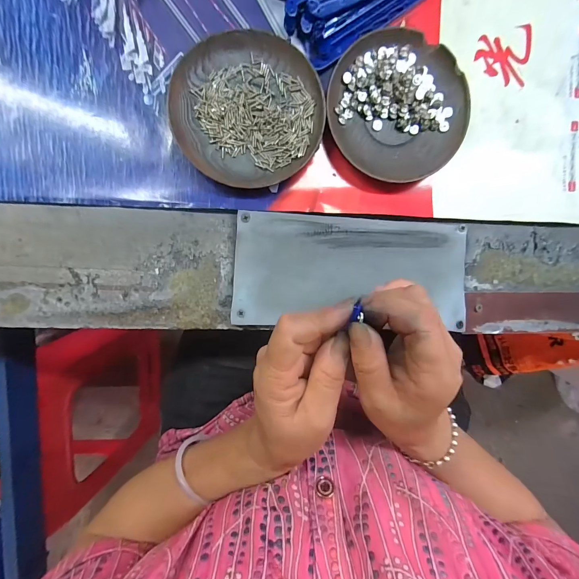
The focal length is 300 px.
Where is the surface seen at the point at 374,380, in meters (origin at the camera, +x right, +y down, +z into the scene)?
(0.053, 0.056, 0.188)

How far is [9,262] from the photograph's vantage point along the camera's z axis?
24.2 centimetres

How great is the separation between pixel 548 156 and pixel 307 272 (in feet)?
0.788

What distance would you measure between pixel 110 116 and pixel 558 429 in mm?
1463

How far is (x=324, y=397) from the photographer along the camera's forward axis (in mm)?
191

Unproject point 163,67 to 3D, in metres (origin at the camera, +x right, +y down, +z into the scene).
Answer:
(-0.101, -0.177, 0.243)

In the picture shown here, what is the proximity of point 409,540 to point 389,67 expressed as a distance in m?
0.342

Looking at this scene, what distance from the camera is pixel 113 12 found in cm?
23.9

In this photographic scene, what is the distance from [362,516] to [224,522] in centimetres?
9.5

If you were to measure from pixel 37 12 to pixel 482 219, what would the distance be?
15.47 inches

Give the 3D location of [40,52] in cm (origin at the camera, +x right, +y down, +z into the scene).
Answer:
(-19.2, -18.3, 23.5)

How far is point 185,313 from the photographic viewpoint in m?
0.257

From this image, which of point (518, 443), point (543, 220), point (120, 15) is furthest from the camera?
point (518, 443)

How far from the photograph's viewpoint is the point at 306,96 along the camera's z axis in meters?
0.242

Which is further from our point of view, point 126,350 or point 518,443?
point 518,443

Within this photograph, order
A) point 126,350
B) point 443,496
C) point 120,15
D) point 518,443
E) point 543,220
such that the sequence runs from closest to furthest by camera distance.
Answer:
1. point 443,496
2. point 120,15
3. point 543,220
4. point 126,350
5. point 518,443

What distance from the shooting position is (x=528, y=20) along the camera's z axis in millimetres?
260

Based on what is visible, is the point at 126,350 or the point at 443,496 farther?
the point at 126,350

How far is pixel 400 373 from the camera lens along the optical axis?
191 millimetres

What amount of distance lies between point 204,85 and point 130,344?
24.12 inches

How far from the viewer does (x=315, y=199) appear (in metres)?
0.253

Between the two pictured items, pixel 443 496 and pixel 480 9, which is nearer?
pixel 443 496

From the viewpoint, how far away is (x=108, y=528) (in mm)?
257
